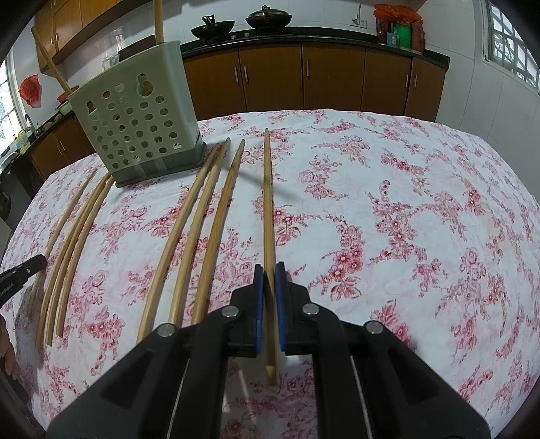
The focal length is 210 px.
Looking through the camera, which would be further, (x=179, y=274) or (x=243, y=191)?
(x=243, y=191)

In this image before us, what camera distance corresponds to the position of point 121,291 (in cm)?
12.5

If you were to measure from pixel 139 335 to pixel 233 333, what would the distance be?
88 mm

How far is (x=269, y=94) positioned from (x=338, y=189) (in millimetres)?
1230

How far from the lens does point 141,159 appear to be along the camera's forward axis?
7.72 inches

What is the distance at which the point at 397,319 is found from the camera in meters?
0.10

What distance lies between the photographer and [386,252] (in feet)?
0.43

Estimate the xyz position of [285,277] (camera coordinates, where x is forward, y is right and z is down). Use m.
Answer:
(0.105, 0.009, 0.030)

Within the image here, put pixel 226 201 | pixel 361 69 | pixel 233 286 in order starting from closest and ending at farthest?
1. pixel 233 286
2. pixel 226 201
3. pixel 361 69

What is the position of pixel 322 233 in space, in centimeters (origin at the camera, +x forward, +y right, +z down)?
(14.8, 3.9, 0.9)

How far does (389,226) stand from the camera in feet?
0.47

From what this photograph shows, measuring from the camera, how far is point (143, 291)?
12.5 centimetres

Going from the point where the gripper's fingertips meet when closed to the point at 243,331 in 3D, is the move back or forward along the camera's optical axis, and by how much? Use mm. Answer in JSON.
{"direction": "back", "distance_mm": 59}

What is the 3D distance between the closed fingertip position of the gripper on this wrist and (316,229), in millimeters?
50

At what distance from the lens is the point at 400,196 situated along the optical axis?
167 millimetres

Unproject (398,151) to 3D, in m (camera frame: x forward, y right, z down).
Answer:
(0.219, 0.167, -0.089)

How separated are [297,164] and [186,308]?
16.5cm

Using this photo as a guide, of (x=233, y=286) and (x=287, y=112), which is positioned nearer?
(x=233, y=286)

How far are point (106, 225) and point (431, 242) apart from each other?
30.8cm

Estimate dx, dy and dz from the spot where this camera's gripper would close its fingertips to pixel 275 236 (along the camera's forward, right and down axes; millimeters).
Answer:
(20, 4, -25)

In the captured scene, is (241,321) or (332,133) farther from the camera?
(332,133)

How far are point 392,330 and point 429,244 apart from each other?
7.9 cm

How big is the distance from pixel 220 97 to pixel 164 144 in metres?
1.19

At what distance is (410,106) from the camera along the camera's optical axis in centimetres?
109.8

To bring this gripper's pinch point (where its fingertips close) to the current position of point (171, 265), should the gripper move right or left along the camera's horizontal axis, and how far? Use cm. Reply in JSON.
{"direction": "left", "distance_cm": 7.3}

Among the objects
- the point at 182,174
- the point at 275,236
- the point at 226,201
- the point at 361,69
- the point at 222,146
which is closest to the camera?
the point at 275,236

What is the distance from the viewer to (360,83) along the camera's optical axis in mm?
1038
